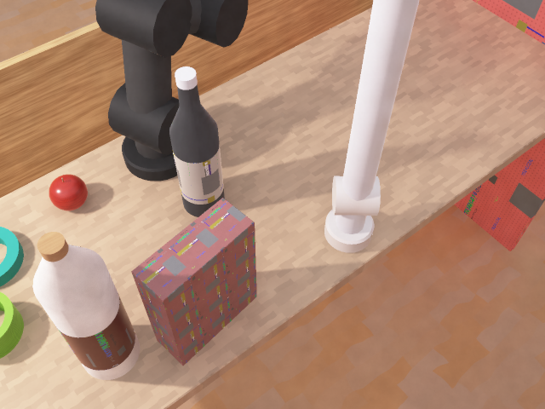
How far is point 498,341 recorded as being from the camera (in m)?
1.63

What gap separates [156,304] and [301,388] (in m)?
0.89

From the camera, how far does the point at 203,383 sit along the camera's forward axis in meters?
0.89

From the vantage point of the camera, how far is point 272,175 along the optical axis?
111.4 centimetres

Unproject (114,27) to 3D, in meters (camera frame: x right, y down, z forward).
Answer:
(-0.240, -0.269, 0.897)

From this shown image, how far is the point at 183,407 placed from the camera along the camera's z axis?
1.51 m

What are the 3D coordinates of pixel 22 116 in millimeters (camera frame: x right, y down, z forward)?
(-521, -184, 1230)

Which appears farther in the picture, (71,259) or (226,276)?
(226,276)

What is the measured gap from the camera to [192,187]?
98.5cm

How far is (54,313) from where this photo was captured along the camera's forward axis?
2.303ft

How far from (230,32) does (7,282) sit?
557mm

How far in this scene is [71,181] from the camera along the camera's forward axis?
102.8 centimetres

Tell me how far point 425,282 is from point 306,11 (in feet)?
2.76

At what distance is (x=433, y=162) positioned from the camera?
44.70 inches

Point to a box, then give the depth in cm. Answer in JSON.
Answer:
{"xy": [199, 279], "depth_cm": 76.3}

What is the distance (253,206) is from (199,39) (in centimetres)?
53.8

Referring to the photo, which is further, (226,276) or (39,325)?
(39,325)

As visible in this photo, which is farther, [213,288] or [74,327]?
[213,288]
